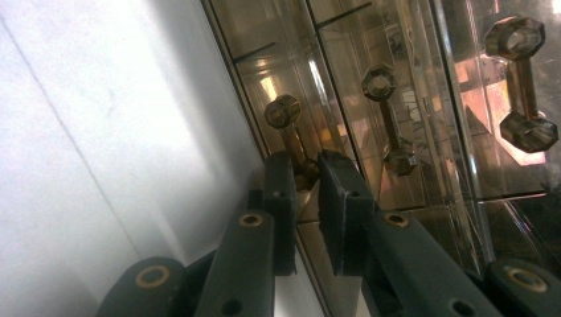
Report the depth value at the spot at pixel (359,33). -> 9.0 centimetres
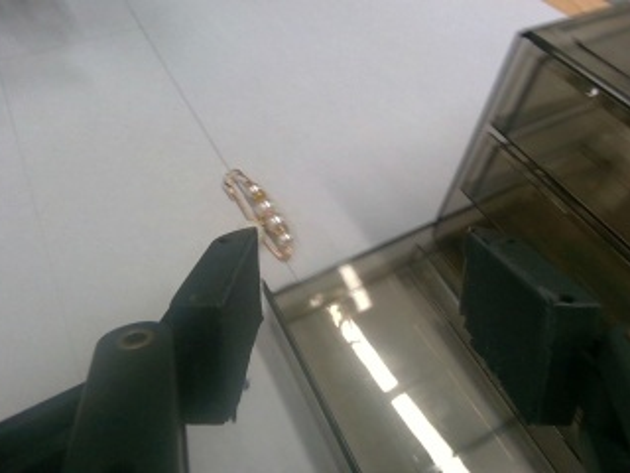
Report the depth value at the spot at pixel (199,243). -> 19.8 centimetres
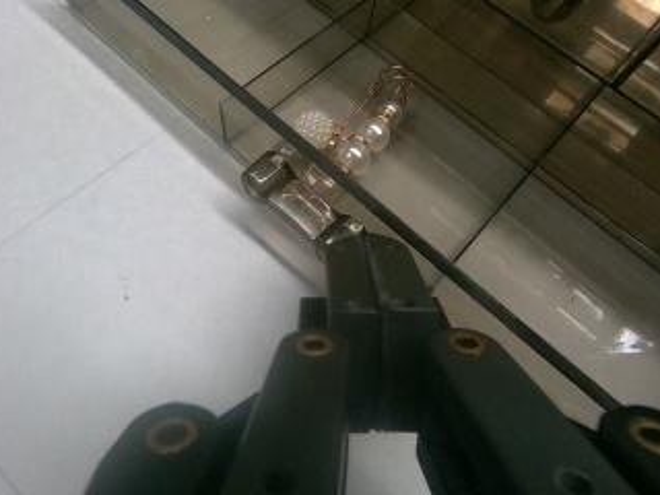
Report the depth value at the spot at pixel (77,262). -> 11.5 centimetres
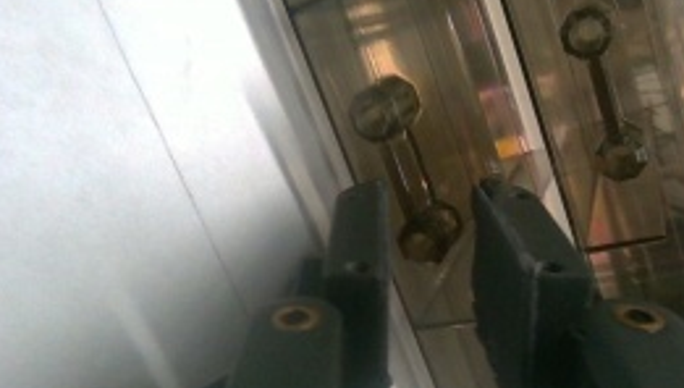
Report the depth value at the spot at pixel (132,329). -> 7.5 centimetres
